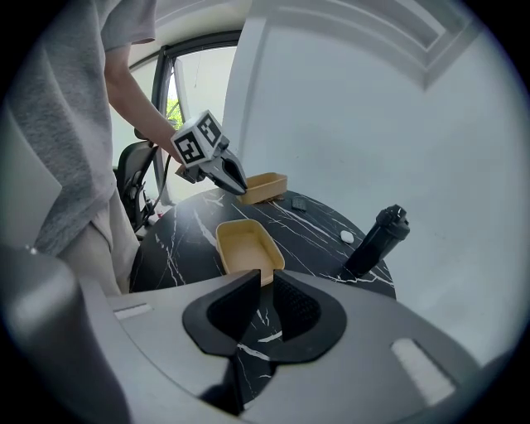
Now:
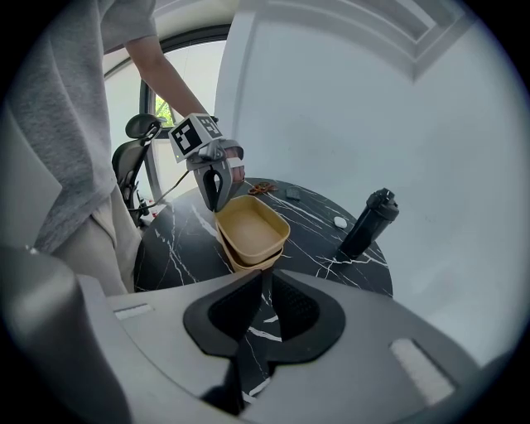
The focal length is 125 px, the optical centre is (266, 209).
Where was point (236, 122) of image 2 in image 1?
[244, 128]
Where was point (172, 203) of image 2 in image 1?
[176, 207]
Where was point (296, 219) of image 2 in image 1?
[301, 231]
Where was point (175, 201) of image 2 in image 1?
[178, 206]
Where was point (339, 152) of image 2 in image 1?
[349, 163]
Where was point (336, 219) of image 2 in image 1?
[343, 233]
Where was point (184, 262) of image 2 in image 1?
[180, 271]
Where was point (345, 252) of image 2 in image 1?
[351, 269]
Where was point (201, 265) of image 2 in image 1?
[198, 275]
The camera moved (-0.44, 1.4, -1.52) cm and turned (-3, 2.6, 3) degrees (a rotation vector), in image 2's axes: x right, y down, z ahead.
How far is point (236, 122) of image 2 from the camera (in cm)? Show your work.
Match in image 1: (244, 128)
Lens distortion: too large to triangulate
Depth by eye ~ 55.7 cm
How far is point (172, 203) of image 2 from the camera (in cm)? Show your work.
Match in image 1: (176, 207)
Lens distortion: too large to triangulate
Depth by eye ~ 39.4 cm
